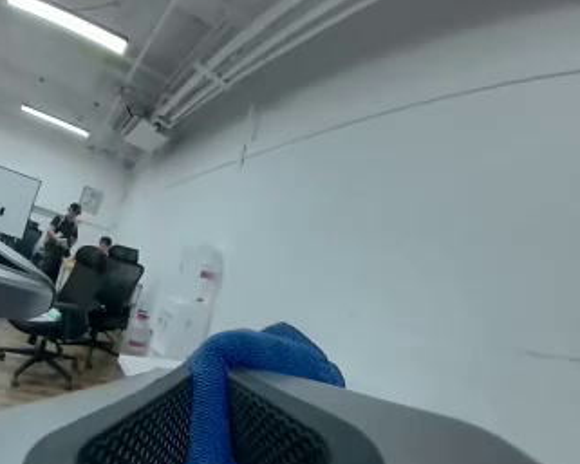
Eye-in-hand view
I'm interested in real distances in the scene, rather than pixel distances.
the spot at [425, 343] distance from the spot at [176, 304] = 163.5 centimetres
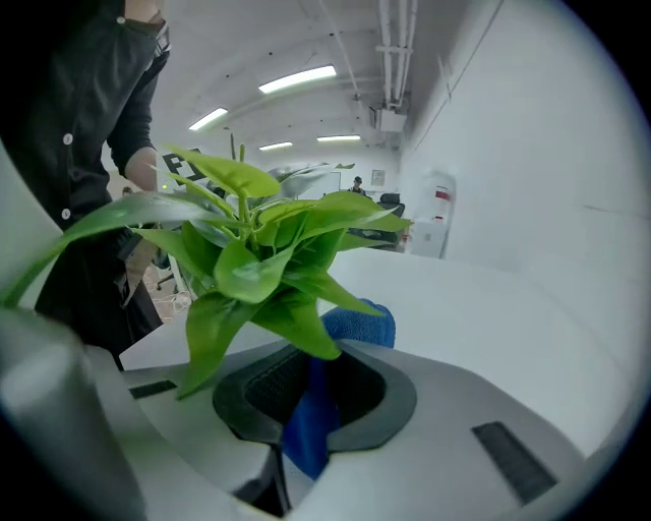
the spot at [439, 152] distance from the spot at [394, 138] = 410.8 centimetres
